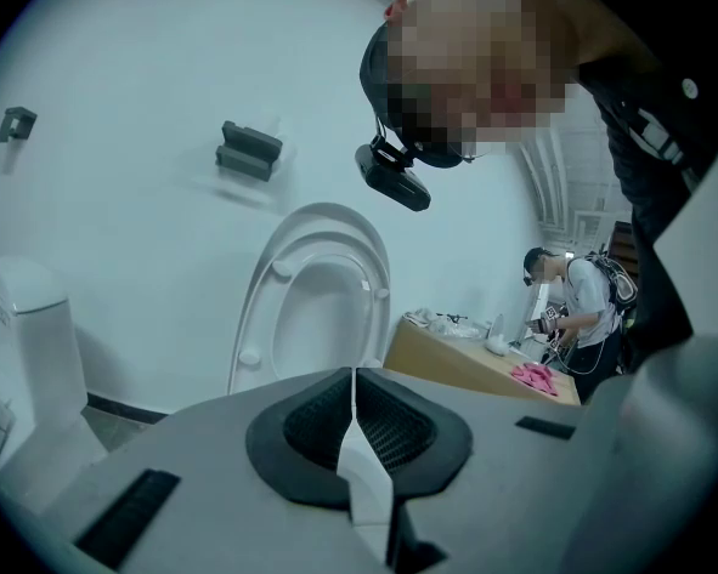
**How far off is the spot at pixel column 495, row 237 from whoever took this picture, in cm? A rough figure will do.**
134 centimetres

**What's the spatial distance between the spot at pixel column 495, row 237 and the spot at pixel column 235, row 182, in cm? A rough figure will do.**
179 centimetres

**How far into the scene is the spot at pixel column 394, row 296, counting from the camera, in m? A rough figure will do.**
0.87 metres

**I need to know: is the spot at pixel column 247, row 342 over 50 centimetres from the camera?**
Nope

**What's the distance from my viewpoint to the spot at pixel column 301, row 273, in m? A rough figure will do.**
0.42 metres

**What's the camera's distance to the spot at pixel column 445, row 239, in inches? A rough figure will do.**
38 inches

